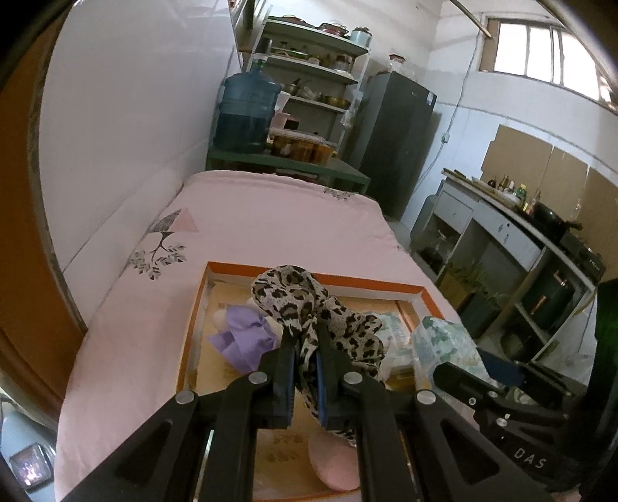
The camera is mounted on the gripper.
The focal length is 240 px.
- If I drew a straight line from point (x=401, y=193) to point (x=114, y=183), how long would it be?
A: 1224 mm
B: 2507 mm
- B
- point (x=304, y=271) further than 100 mm from cam
A: Yes
B: No
- A
- Can you tell how far the leopard cloth at (x=309, y=305) is from the camera?
A: 245 mm
B: 60 mm
C: 121 mm
D: 30 mm
- C
- how far is it the leopard cloth at (x=309, y=305) to point (x=411, y=251)
A: 1753 mm
B: 975 mm
- A
- Between point (x=411, y=251) and point (x=114, y=183), which is at greater depth?
A: point (x=114, y=183)
B: point (x=411, y=251)
- B
- i need the depth for point (x=401, y=193)
A: 313 mm
B: 606 mm
C: 2270 mm
D: 1173 mm
- C
